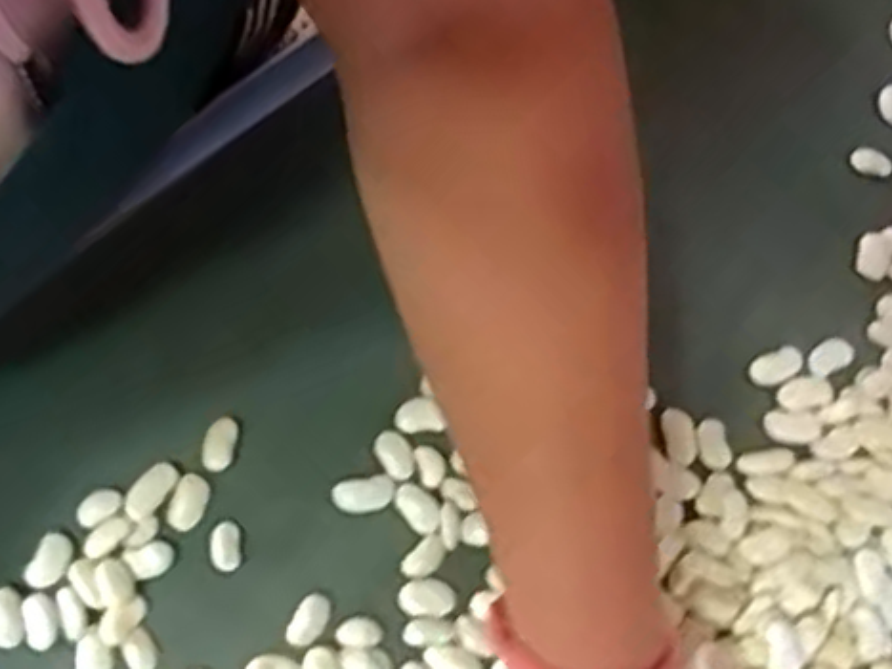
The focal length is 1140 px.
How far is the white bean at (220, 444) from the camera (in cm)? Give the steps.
Opposite edges: (228, 415), (213, 473)
Actual span: about 2.4 cm
Span in the image = sqrt((228 - 213)^2 + (473 - 415)^2) = 60 px
Depth = focal length * actual span / span in the image = 1140 * 2.4 / 60 = 45.6 cm
